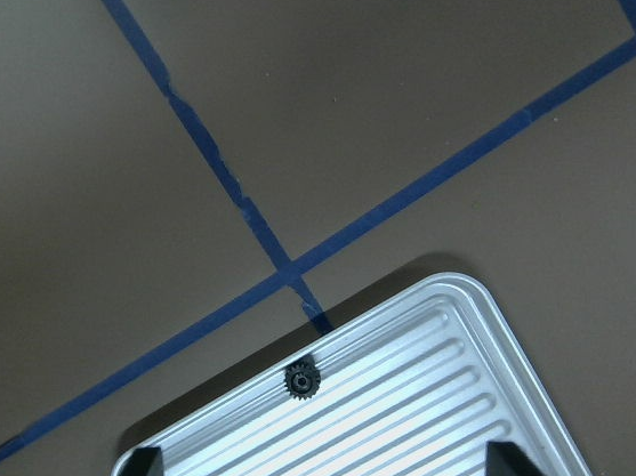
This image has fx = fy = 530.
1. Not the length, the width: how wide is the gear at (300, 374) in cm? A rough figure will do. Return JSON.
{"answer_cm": 2}
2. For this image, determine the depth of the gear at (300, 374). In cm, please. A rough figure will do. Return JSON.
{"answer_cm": 32}
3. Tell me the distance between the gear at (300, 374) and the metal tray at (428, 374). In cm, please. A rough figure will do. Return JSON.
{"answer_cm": 8}
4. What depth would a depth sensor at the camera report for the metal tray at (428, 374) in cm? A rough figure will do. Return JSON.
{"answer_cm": 32}
